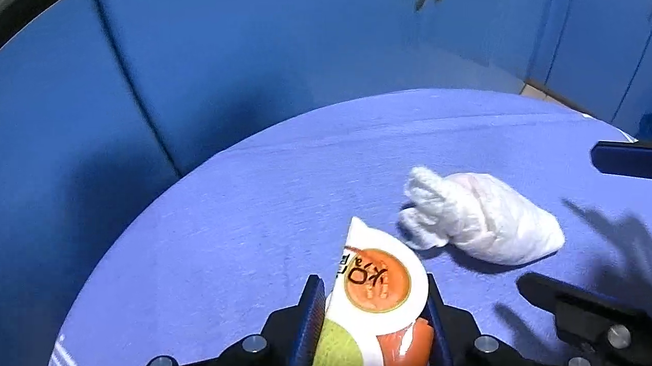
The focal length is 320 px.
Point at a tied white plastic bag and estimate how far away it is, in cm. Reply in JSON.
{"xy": [484, 219], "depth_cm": 12.8}
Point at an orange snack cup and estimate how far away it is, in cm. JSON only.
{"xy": [397, 352], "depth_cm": 8.9}
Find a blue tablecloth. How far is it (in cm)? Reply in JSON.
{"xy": [207, 240], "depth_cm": 14.9}
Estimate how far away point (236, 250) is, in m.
0.147
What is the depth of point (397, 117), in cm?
20.8
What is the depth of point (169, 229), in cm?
15.2
